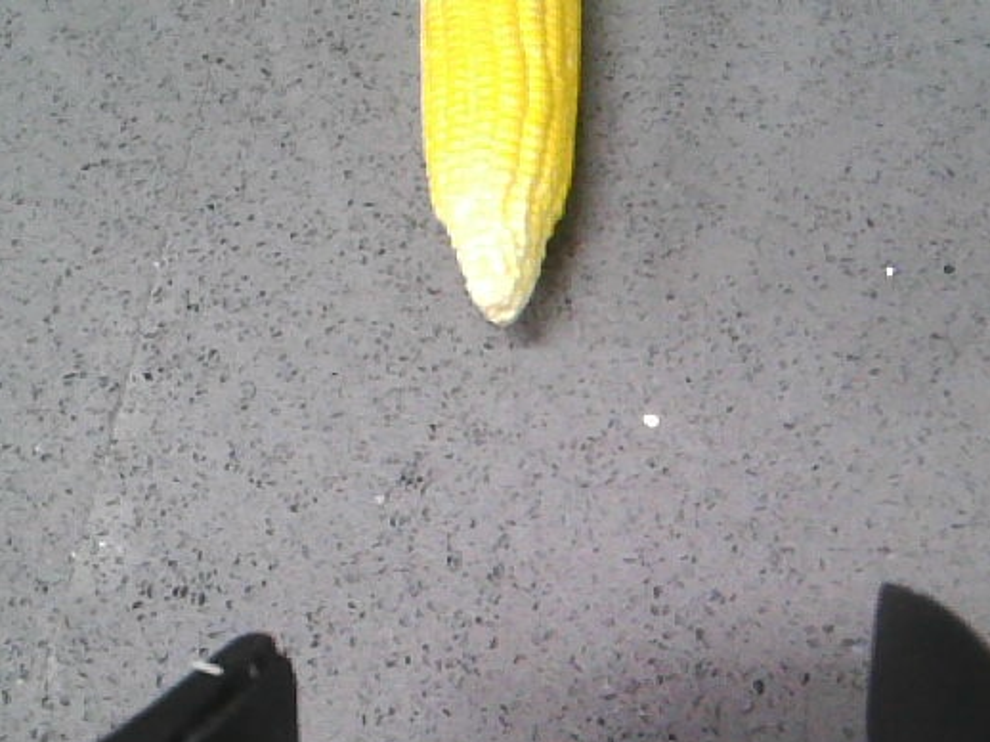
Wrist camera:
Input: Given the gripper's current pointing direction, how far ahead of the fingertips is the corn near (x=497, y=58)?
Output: 186 millimetres
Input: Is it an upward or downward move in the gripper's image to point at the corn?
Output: up
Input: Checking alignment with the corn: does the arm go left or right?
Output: left
